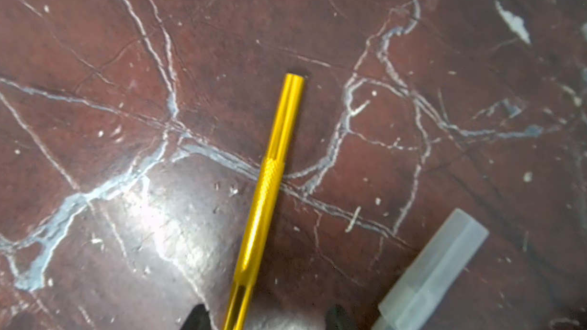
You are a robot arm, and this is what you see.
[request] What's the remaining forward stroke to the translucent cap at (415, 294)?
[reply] 0.3 inches more.
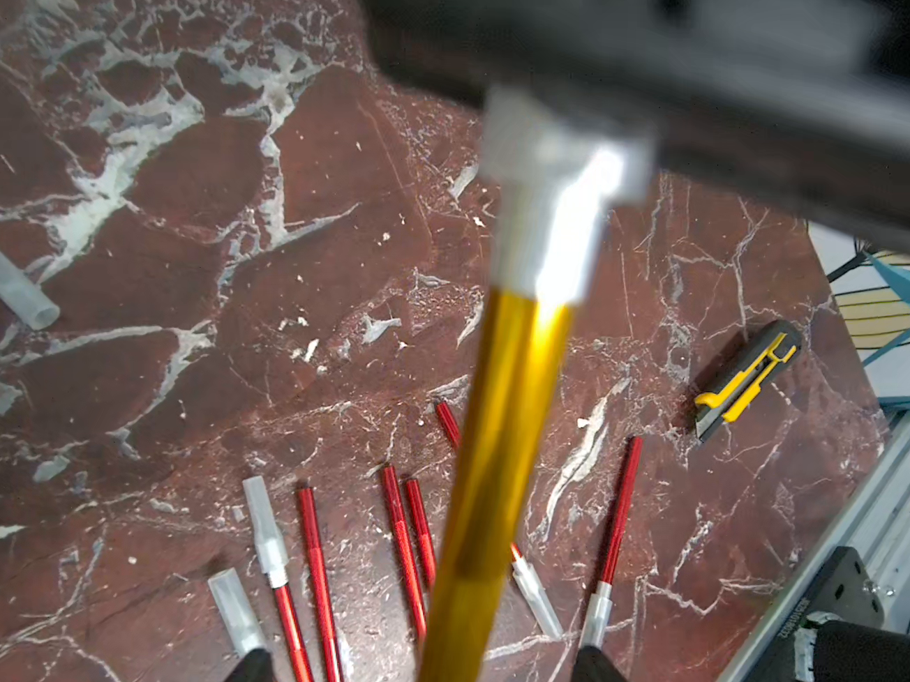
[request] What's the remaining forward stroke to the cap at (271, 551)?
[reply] 3.8 inches more.
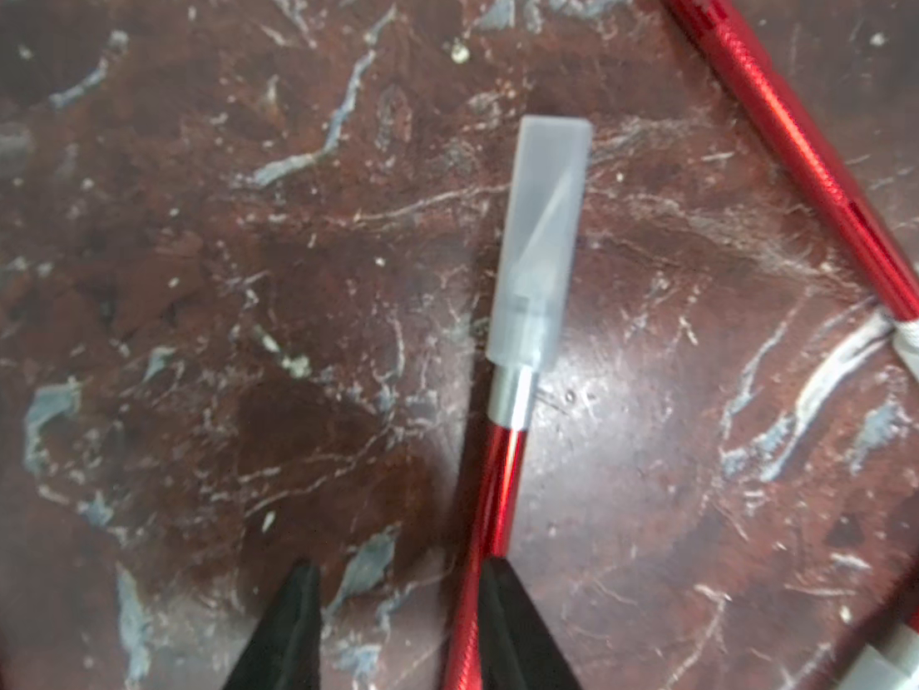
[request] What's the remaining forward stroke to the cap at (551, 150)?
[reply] 1.4 inches more.
